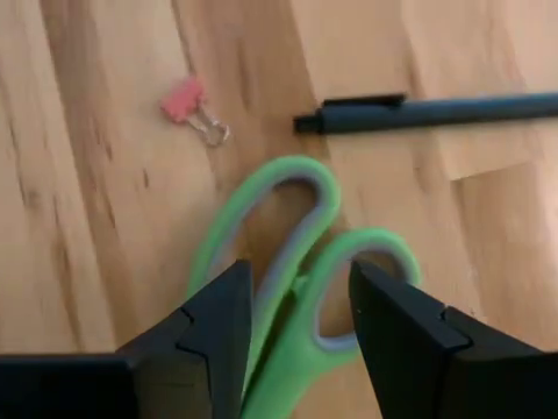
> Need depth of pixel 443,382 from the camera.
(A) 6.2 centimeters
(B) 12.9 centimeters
A
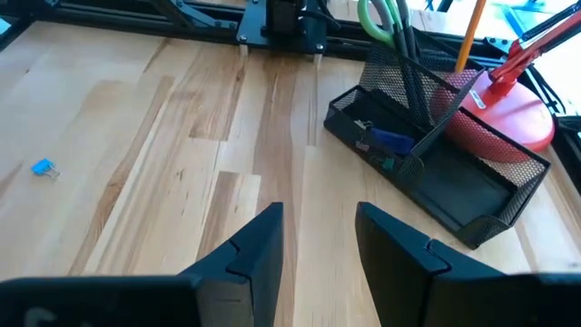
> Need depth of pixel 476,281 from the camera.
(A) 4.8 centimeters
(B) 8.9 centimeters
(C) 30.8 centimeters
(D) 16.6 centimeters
A
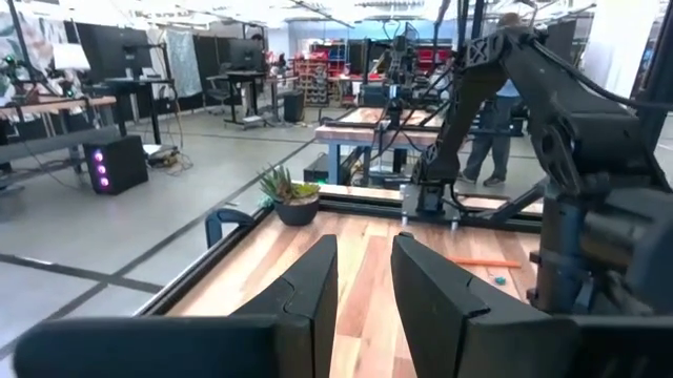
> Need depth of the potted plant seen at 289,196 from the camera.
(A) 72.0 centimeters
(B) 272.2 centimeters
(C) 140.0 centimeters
A
